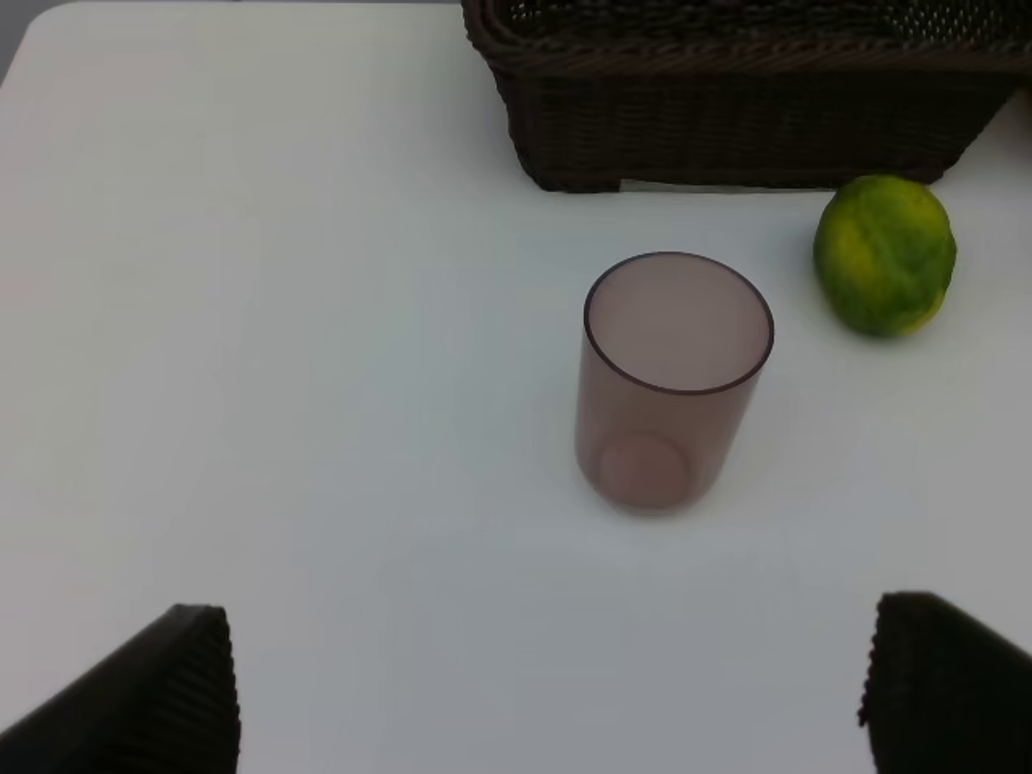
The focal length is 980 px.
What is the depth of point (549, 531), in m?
0.402
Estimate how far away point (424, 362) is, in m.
0.457
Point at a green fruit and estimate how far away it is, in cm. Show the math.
Position in the image: (882, 245)
Opposite edges: (864, 332), (903, 179)
Apparent span = sqrt((903 - 864)^2 + (332 - 179)^2) = 158 px
Actual span ≈ 7.0 cm
Distance from the camera = focal length * actual span / apparent span = 980 * 7.0 / 158 = 43.4 cm
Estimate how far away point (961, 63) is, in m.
0.438
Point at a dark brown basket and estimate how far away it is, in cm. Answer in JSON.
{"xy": [689, 92], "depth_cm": 46.2}
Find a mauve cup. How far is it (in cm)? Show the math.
Position in the image: (679, 329)
Opposite edges: (666, 508), (684, 253)
Apparent span = sqrt((684 - 666)^2 + (508 - 253)^2) = 256 px
Actual span ≈ 10.4 cm
Distance from the camera = focal length * actual span / apparent span = 980 * 10.4 / 256 = 39.8 cm
